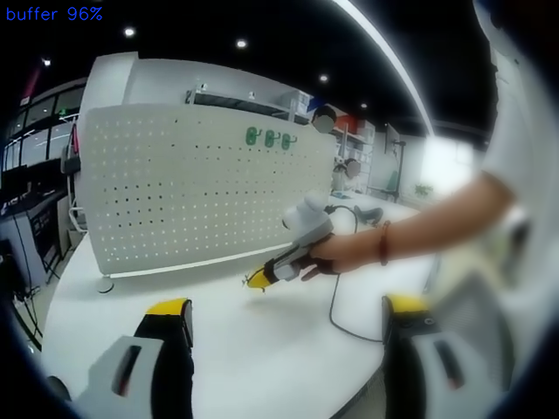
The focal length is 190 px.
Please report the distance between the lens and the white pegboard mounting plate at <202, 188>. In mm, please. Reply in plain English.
Approximately 373 millimeters.
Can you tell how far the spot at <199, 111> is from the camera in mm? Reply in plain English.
Estimated at 314 millimeters.
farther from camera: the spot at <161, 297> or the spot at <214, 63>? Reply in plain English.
the spot at <214, 63>
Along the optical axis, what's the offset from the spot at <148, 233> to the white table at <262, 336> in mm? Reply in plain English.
Looks like -68 millimeters.
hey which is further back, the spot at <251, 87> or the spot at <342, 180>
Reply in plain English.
That would be the spot at <251, 87>.
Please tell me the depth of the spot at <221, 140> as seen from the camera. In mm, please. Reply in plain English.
Roughly 367 millimeters.
